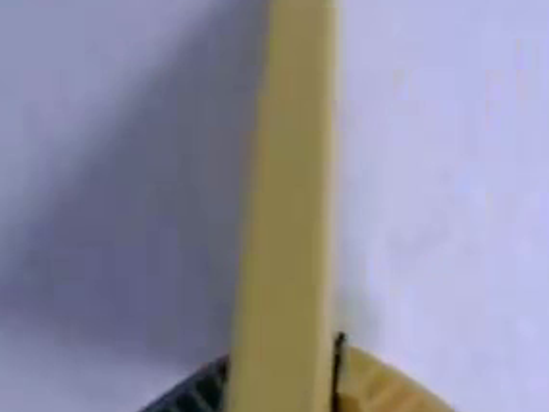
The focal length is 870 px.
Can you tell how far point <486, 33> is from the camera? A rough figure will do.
roughly 125 mm
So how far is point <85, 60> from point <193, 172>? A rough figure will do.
roughly 21 mm
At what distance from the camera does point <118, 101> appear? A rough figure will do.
roughly 120 mm
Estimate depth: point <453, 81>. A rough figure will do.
roughly 125 mm
